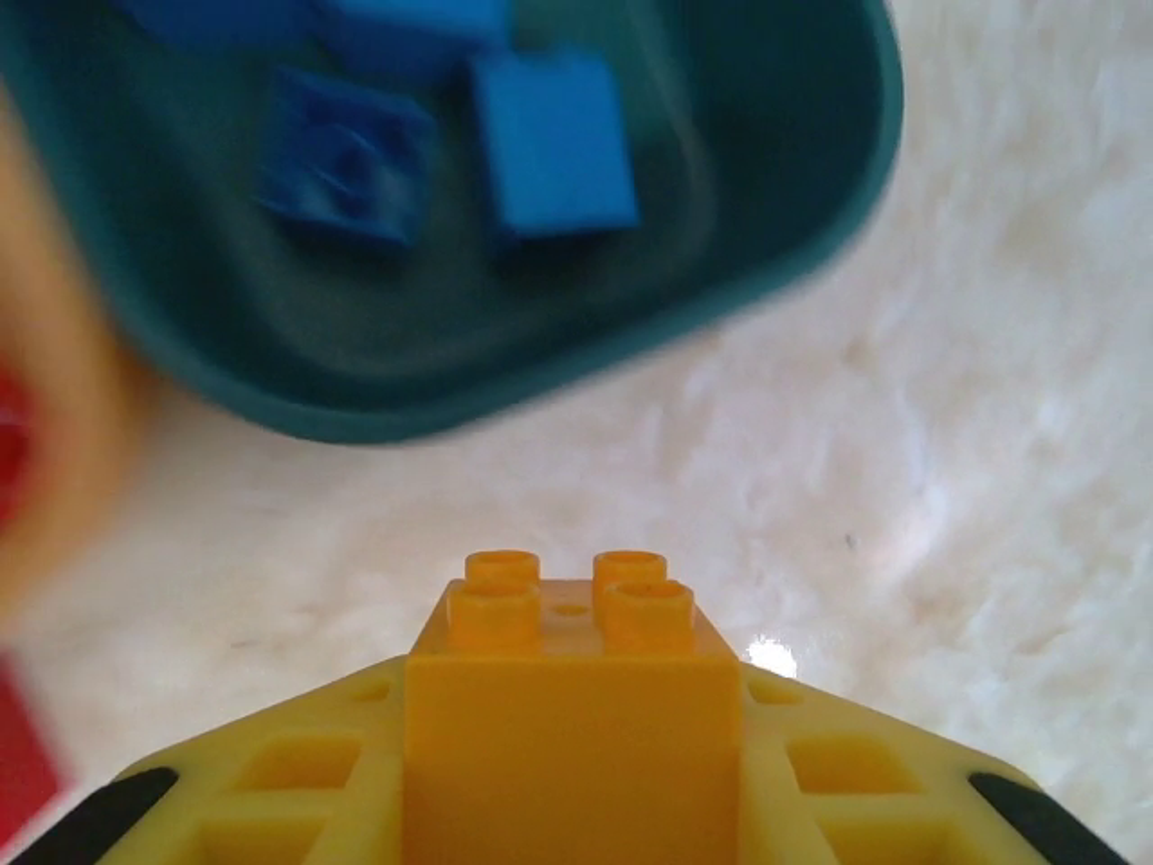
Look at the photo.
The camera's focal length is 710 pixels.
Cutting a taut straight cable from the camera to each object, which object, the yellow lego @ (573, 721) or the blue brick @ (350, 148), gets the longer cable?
the blue brick
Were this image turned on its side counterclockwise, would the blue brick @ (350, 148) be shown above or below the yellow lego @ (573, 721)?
below
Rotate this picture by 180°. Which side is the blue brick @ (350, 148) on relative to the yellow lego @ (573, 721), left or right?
right
